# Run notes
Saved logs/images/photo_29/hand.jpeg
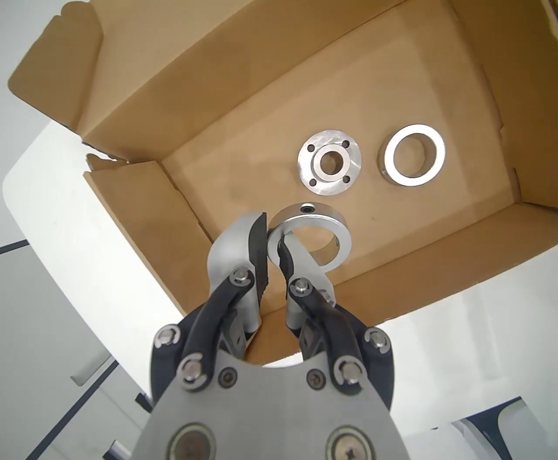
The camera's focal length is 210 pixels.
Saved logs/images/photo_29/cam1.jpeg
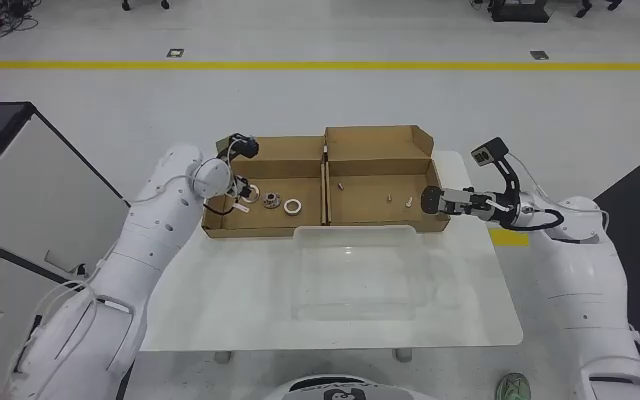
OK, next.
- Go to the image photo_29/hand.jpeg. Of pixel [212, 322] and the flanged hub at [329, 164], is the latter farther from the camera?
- yes
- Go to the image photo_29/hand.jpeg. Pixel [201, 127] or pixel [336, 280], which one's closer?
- pixel [201, 127]
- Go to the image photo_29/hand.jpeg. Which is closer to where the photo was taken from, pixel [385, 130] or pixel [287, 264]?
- pixel [287, 264]
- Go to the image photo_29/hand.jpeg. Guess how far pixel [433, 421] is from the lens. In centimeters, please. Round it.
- approx. 27 cm
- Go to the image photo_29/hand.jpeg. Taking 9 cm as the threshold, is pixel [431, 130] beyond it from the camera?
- yes
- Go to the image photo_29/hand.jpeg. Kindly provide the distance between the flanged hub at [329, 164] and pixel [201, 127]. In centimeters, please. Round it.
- approx. 12 cm
